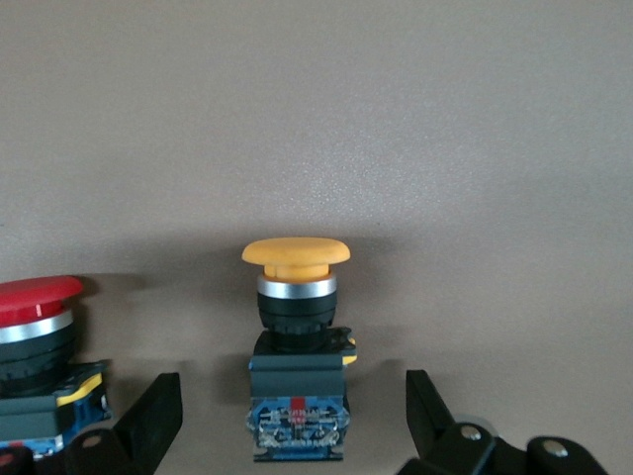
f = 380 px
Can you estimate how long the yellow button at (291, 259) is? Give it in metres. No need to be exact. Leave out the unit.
0.04
